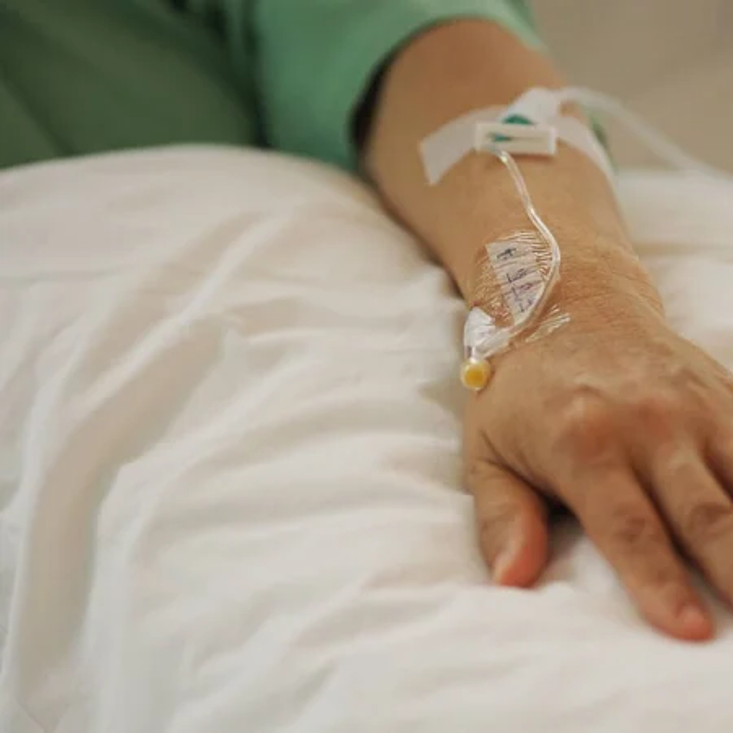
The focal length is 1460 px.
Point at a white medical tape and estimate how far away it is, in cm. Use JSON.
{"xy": [523, 106], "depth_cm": 56.3}
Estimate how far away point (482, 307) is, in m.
0.491
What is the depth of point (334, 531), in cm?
40.9
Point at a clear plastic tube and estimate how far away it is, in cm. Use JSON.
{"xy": [553, 267], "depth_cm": 48.2}
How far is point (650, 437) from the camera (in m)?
0.421
